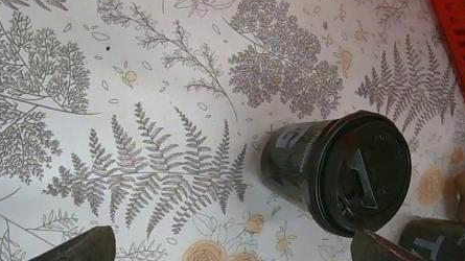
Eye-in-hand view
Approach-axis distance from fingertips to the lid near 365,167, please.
108 mm
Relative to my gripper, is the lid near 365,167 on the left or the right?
right
